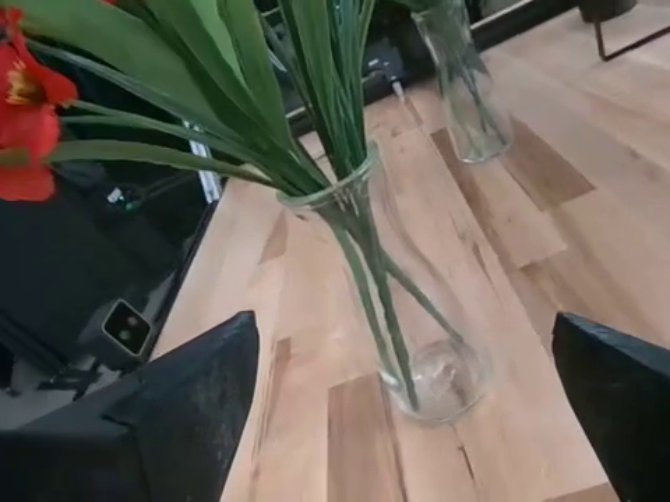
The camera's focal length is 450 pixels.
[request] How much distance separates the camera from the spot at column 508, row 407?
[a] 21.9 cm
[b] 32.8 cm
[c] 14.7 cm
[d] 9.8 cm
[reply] [a] 21.9 cm
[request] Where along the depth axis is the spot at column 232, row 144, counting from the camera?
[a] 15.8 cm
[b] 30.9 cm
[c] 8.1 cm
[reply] [a] 15.8 cm
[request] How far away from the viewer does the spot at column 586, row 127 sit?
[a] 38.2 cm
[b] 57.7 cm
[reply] [a] 38.2 cm
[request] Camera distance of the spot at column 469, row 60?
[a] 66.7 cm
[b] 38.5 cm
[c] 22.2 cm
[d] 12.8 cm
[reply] [b] 38.5 cm
